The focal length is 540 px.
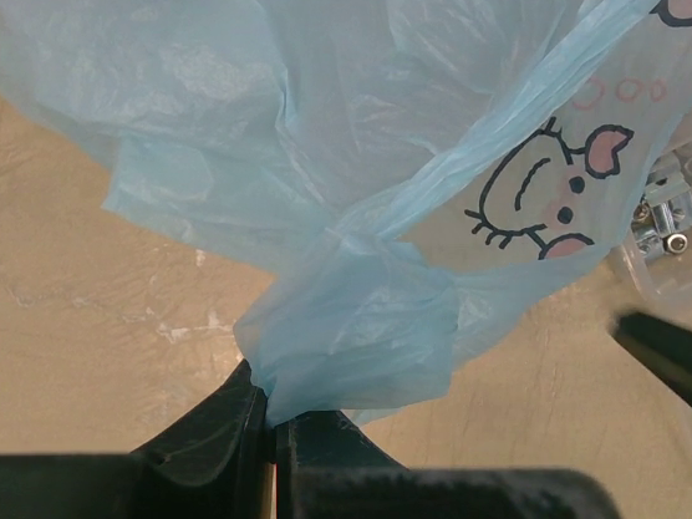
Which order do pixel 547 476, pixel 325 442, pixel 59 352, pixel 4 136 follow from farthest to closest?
pixel 59 352 > pixel 4 136 > pixel 325 442 > pixel 547 476

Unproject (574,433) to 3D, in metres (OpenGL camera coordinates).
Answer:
(0.127, -0.098, -0.306)

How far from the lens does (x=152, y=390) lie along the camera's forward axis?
0.299 meters

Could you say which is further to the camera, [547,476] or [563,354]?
[563,354]

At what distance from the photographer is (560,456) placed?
30.9 centimetres

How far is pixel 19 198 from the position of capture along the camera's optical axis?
0.900 ft

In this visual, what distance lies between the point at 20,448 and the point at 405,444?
231mm

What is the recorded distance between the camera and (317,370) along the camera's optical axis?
0.321 feet

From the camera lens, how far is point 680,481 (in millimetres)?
313

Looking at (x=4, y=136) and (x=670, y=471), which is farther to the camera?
(x=670, y=471)

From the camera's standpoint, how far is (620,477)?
31.2cm

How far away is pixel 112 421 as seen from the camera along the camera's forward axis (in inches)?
11.94

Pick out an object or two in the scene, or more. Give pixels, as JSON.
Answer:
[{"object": "light-blue plastic bag", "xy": [270, 102]}]

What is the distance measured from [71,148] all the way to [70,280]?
0.072 meters

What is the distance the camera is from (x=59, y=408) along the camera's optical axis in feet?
0.989

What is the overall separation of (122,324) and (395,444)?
0.555ft

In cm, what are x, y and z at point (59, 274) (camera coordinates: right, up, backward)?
(-15.9, -0.8, -28.4)

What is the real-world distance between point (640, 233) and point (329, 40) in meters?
0.179
